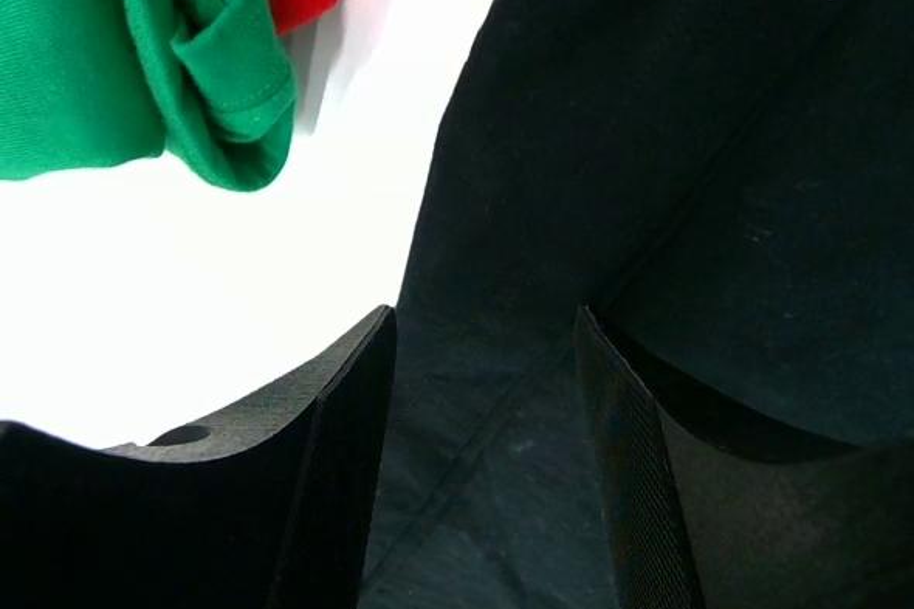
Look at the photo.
1. Which side edge, right or left, would the black cloth at <714, 135> leave the frame through if it took the longest horizontal path out? Format: JSON
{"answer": "left"}
2. Which side should I shove the black cloth at <714, 135> from, left or right, so it slides out of the frame across the closer side edge? Format: JSON
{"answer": "left"}
